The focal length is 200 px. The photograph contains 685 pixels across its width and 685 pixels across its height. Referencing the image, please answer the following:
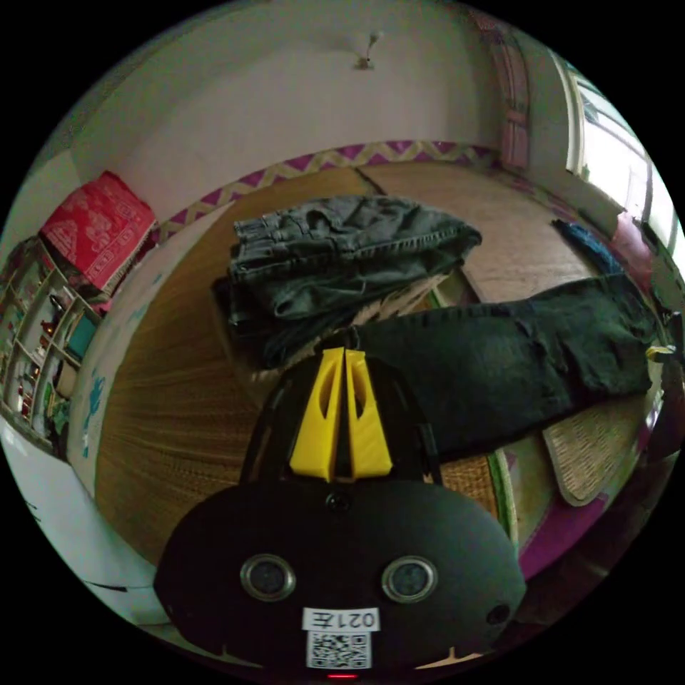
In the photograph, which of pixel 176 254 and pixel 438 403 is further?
pixel 176 254

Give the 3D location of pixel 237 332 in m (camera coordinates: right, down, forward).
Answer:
(-0.144, -0.021, 0.244)

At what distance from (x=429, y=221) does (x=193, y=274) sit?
0.862 metres

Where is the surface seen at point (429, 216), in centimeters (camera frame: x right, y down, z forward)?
(14.6, -23.0, 29.0)

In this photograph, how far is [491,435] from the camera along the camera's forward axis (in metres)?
0.212

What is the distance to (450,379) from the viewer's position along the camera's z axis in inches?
10.30

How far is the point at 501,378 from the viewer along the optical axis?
0.822 ft

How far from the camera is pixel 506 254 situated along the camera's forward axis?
0.415m

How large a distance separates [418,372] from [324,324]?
5.90 inches

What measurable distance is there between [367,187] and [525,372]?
1069mm

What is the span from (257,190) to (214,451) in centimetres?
197.8

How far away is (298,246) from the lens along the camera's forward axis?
22.1 cm

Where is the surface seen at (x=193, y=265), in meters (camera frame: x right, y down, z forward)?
(-0.691, -0.380, 0.715)

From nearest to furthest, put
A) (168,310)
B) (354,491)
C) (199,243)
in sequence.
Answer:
(354,491), (168,310), (199,243)

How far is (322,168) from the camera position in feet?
4.263

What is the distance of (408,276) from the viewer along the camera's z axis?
29.6 centimetres

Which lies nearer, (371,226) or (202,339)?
(371,226)

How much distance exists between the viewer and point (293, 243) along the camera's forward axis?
220 mm

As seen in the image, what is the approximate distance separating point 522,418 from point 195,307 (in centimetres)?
80.0

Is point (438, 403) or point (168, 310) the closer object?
point (438, 403)

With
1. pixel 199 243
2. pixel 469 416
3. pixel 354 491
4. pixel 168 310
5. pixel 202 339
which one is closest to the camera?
pixel 354 491

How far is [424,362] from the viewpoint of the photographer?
278 millimetres

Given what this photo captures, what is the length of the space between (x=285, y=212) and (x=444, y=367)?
414mm
